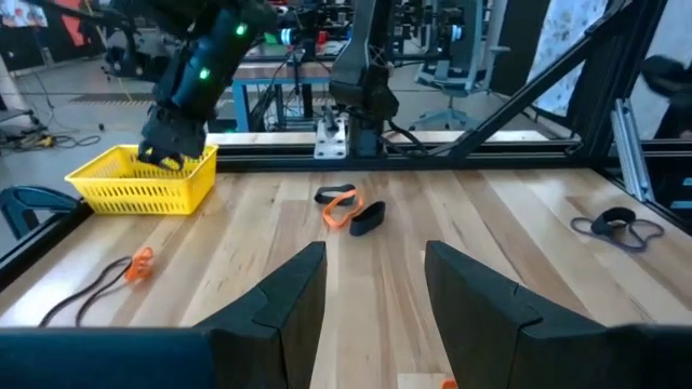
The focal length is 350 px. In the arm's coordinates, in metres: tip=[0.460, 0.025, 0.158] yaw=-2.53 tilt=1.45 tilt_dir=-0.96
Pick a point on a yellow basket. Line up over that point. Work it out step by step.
Yellow basket: pixel (123, 185)
Going straight down, the gripper lands: below the picture
Error right in the picture ≈ -0.280 m
Error up in the picture ≈ 0.287 m
Picture right, in the arm's axes = (cos(yaw), sin(yaw)) = (cos(-2.53), sin(-2.53)) = (-0.819, -0.574)
Picture up, in the arm's axes = (-sin(yaw), cos(yaw)) = (0.574, -0.819)
Move = error right × picture right + error up × picture up = -0.280 × (-0.819, -0.574) + 0.287 × (0.574, -0.819) = (0.394, -0.074) m
Goal = tip + move = (0.460, 0.025) + (0.394, -0.074) = (0.854, -0.049) m
Distance to move = √(0.394² + (-0.074)²) = 0.401 m
Lined up already (within 0.02 m)? 0.401 ≥ 0.02, so no
